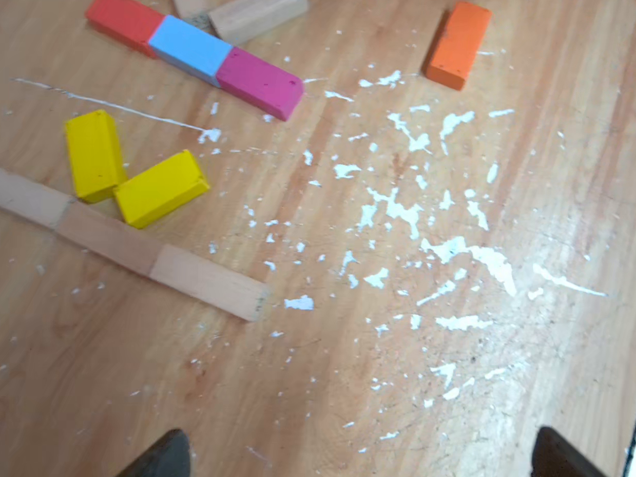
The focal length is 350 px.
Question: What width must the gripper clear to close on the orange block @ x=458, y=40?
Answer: 3.2 cm

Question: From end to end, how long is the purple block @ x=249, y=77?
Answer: 6.4 cm

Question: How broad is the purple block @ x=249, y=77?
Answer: 3.2 cm

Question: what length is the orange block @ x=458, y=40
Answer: 6.4 cm

